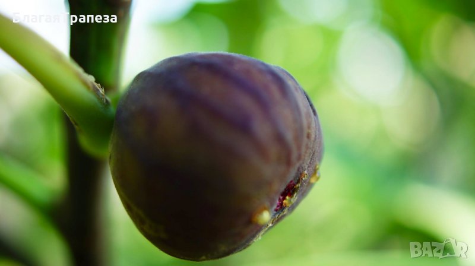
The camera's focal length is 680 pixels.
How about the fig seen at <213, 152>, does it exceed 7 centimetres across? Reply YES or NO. NO
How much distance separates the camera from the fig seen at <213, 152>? 13.4 centimetres
